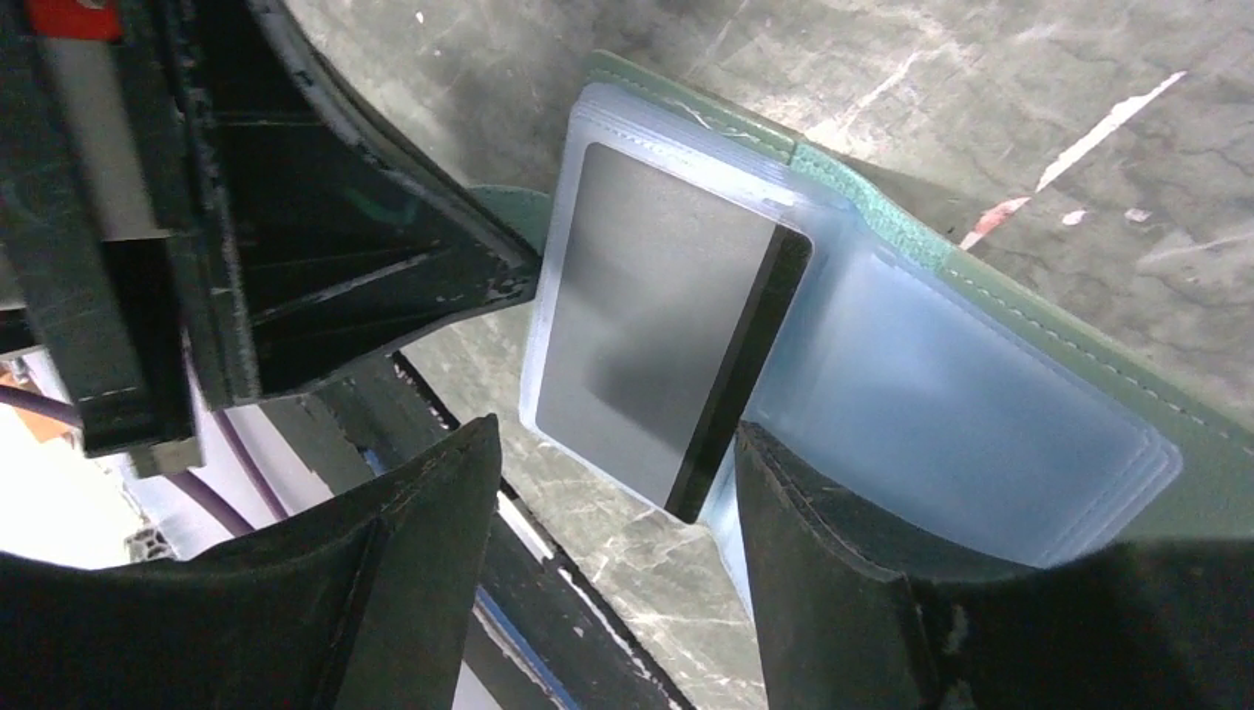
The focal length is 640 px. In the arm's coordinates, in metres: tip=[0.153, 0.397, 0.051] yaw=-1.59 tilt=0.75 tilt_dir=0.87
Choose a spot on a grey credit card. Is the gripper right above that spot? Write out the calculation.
Grey credit card: at (680, 266)
Where the gripper would land: (647, 409)
Offset right in the picture ≈ 0.008 m
Offset up in the picture ≈ 0.038 m
Picture right, in the arm's axes = (cos(yaw), sin(yaw)) = (cos(-1.59), sin(-1.59)) = (-0.019, -1.000)
Picture up, in the arm's axes = (-sin(yaw), cos(yaw)) = (1.000, -0.019)
Move = offset right · picture right + offset up · picture up = 0.008 · (-0.019, -1.000) + 0.038 · (1.000, -0.019) = (0.038, -0.009) m
Target = tip + move = (0.153, 0.397) + (0.038, -0.009) = (0.191, 0.388) m
Length of the move = √(0.038² + (-0.009)²) = 0.039 m
Lined up (within 0.02 m)? 0.039 ≥ 0.02, so no
